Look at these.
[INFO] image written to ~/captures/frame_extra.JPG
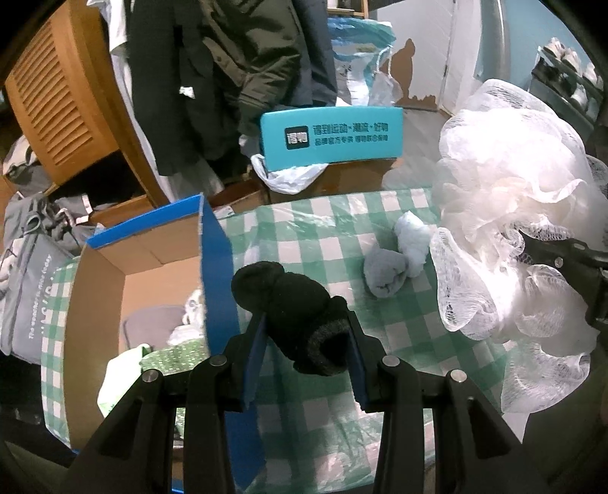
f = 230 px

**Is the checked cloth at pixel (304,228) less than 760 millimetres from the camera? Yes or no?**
Yes.

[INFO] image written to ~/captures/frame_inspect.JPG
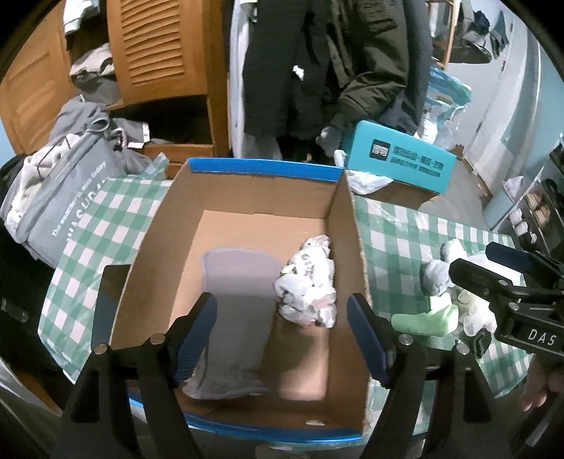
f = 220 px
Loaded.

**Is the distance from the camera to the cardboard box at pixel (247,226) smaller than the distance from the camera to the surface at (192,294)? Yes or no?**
No.

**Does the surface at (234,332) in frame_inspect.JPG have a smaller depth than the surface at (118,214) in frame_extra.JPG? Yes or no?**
Yes.

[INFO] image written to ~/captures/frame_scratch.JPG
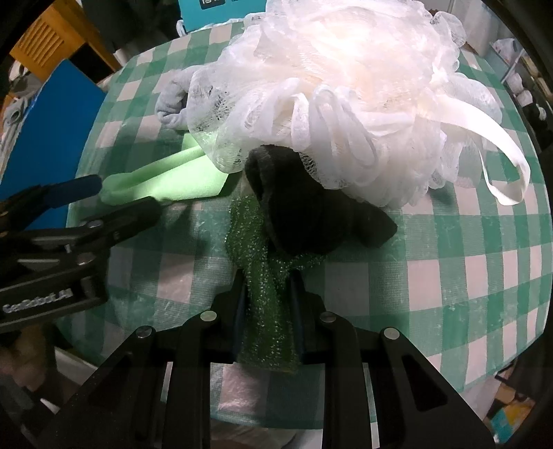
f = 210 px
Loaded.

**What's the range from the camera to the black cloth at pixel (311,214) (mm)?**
91 millimetres.

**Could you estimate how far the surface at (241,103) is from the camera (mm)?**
69 millimetres.

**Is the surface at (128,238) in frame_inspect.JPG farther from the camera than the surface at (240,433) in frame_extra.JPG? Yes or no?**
Yes.

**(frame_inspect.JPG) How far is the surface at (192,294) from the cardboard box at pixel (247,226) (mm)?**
139 millimetres.

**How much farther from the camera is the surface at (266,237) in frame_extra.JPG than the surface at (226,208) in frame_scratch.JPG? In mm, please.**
172 millimetres.

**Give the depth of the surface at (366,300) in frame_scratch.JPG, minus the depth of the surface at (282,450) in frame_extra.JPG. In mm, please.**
-66 millimetres.

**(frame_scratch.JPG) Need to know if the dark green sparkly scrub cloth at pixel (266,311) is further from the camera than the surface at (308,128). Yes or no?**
Yes.

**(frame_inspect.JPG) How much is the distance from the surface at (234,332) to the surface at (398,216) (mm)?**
341 millimetres.

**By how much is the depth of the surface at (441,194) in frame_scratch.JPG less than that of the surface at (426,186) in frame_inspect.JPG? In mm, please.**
396 millimetres.

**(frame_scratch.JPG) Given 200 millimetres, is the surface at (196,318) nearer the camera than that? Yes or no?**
Yes.

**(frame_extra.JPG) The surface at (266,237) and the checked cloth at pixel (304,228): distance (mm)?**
57 millimetres.

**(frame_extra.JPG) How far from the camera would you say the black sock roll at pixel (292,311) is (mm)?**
106 millimetres.

